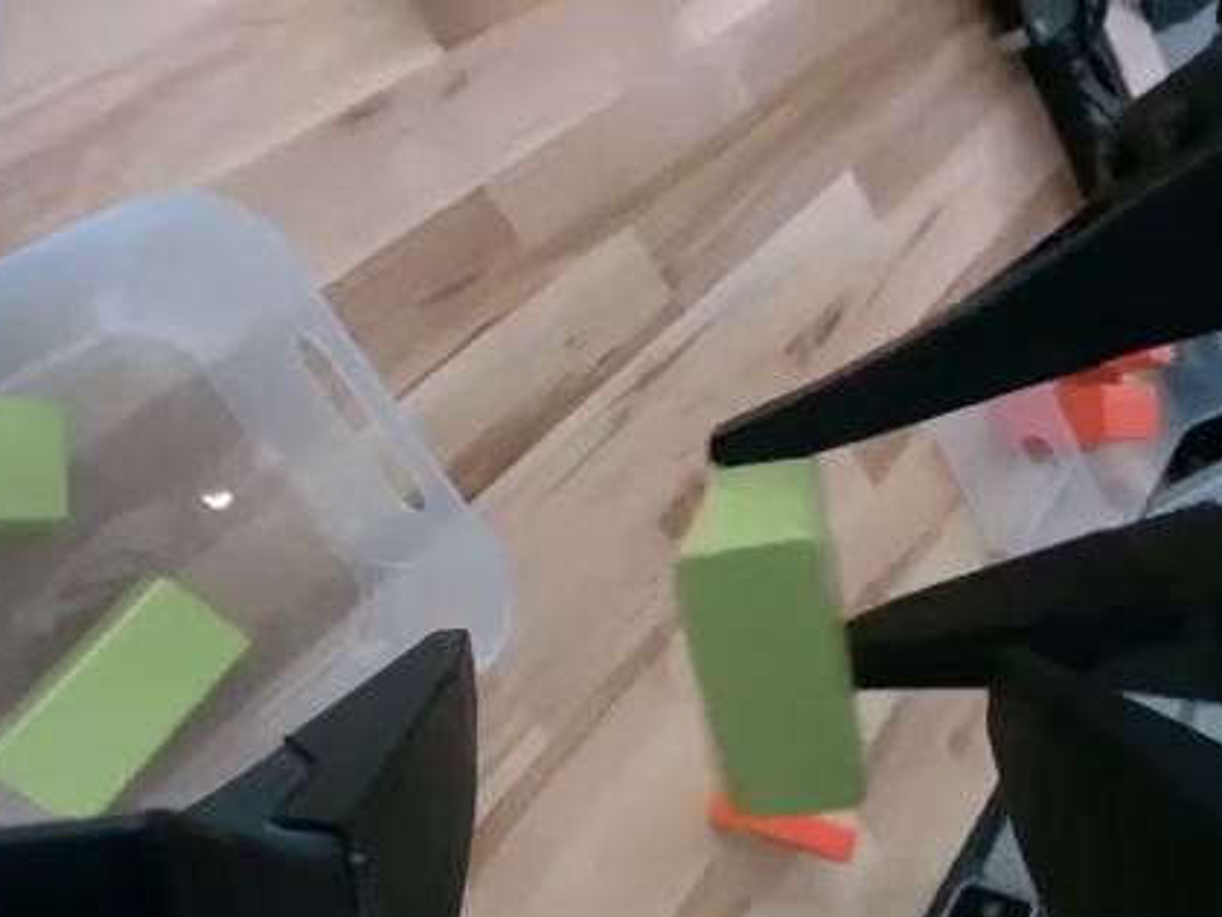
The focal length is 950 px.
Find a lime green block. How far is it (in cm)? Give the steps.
Position in the image: (106, 708)
Edge pixels: (66, 662), (162, 746)
Apparent span = √((162 − 66)² + (746 − 662)²) = 128 px
True span ≈ 3.2 cm
Depth = focal length × true span / apparent span = 950 × 3.2 / 128 = 23.8 cm
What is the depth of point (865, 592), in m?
0.473
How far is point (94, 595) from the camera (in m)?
0.271
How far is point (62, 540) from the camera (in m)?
0.266
